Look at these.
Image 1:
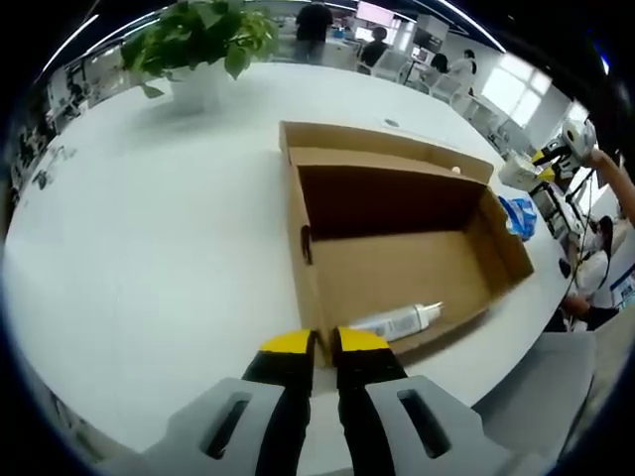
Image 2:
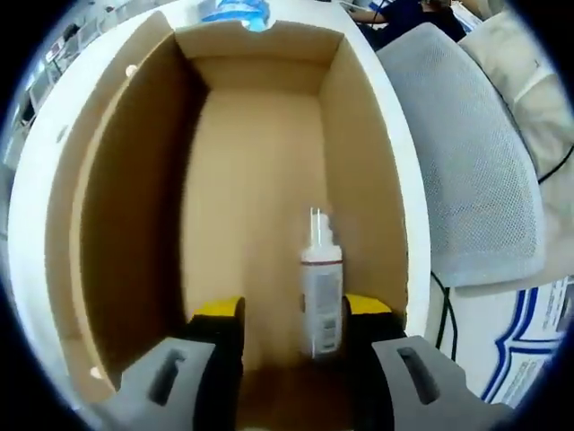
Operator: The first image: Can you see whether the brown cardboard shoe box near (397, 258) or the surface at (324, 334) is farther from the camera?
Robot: It would be the brown cardboard shoe box near (397, 258).
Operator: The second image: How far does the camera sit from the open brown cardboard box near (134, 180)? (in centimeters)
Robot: The depth is 9.1cm.
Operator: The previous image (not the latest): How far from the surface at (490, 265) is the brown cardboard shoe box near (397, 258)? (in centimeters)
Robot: I get 16.9cm.
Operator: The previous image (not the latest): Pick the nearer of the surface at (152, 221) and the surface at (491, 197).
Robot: the surface at (152, 221)
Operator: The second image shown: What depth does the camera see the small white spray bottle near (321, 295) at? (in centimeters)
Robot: 11.9cm.
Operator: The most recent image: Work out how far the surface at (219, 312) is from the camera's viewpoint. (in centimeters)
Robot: It's roughly 8.7cm from the lens.
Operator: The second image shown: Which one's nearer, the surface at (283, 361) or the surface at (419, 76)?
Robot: The surface at (283, 361) is nearer the lens.
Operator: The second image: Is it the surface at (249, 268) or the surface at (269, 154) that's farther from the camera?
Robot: The surface at (269, 154), by depth.
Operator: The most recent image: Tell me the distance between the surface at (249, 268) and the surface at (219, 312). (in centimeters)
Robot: Roughly 5.4cm.
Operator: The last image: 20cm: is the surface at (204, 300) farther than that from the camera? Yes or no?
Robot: no
